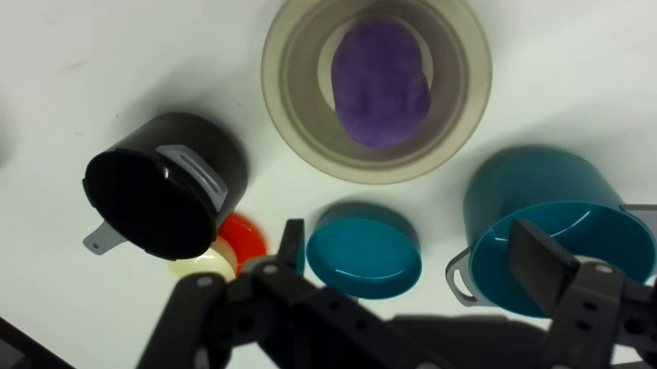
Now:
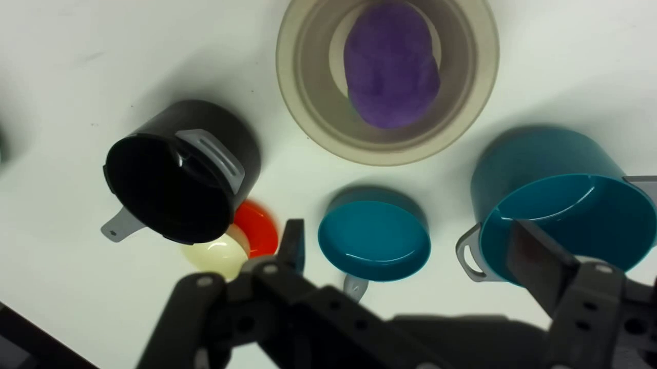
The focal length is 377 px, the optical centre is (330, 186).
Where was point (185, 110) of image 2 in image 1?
[167, 123]
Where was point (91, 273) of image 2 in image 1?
[76, 283]
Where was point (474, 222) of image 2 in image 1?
[465, 245]
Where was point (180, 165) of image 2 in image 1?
[166, 177]
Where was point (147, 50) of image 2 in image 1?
[132, 60]
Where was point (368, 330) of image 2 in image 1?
on the gripper
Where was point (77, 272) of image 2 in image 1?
[62, 282]
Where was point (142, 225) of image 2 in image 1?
[124, 239]
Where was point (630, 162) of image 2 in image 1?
[628, 189]
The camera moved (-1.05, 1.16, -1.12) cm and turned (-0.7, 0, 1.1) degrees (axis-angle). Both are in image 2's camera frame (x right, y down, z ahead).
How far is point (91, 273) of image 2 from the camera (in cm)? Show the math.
Same point in image 1: (76, 283)
Lens distortion: small
Corrected for the turn = (76, 283) rotated by (0.7, 0, -1.1) degrees = (79, 283)
Shift in x = 79 - 91 = -12 px
Pixels from centre = 79 - 330 = -251 px
Depth = (focal length × move right - pixels from centre × move ahead) / shift = (377 × (-1.05) - (-251) × (-1.12)) / (-12) = (-395.85 - 281.12) / (-12) = -676.97 / (-12) = 56.4 cm
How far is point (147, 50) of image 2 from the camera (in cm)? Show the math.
Same point in image 1: (132, 60)
Lens distortion: small
Corrected for the turn = (132, 60) rotated by (0.7, 0, -1.1) degrees = (129, 59)
Shift in x = 129 - 147 = -18 px
Pixels from centre = 129 - 330 = -201 px
Depth = (focal length × move right - pixels from centre × move ahead) / shift = (377 × (-1.05) - (-201) × (-1.12)) / (-18) = (-395.85 - 225.12) / (-18) = -620.97 / (-18) = 34.5 cm
